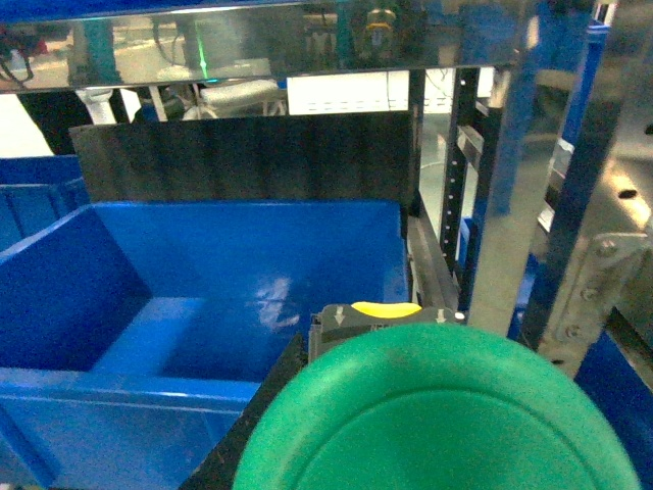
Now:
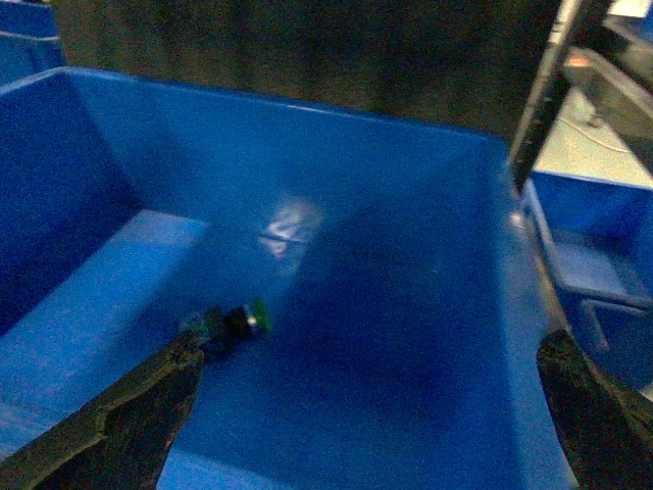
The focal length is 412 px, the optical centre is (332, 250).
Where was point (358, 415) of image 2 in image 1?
hidden
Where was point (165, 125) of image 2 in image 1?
[167, 231]
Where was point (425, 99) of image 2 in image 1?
[342, 185]
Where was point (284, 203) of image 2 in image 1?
[261, 273]
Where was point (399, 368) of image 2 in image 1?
hidden
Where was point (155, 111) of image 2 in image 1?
[159, 224]
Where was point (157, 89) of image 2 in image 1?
[159, 208]
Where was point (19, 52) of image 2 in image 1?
[44, 198]
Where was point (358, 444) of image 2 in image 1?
hidden
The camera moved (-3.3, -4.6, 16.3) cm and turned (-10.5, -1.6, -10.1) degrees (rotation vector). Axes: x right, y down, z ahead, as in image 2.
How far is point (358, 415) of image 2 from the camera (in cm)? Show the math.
In image 1: hidden, so can't triangulate
Estimated depth: about 33.6 cm
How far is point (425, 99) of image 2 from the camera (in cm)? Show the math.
In image 1: (342, 185)
Lens distortion: small
With the camera's turn undone = (342, 185) rotated by (10.5, 1.6, 10.1) degrees = (373, 109)
Parallax in x = 373 - 425 = -52 px
Pixels from centre = 373 - 332 = 41 px
Depth = (focal length * move right - pixels from centre * move ahead) / parallax = (412 * (-3.3) - 41 * 16.3) / (-52) = (-1359.6 - 668.3) / (-52) = -2027.9 / (-52) = 39.0 cm
